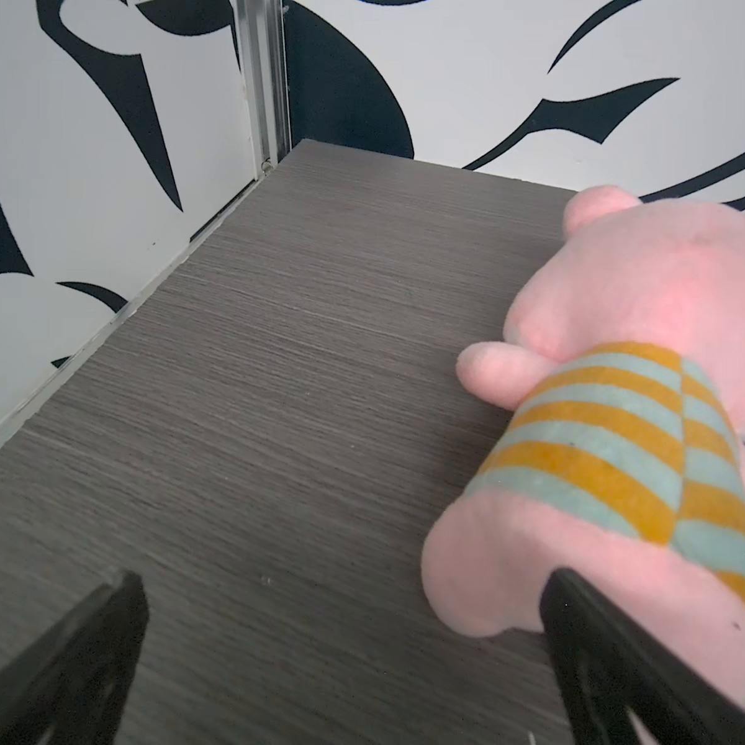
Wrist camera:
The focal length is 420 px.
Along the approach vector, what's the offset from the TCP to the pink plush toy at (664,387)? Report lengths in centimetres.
Approx. 4.8 centimetres.
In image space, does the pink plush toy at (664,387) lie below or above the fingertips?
Above.
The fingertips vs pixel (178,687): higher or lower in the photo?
Higher.
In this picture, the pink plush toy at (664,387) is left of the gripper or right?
Right.
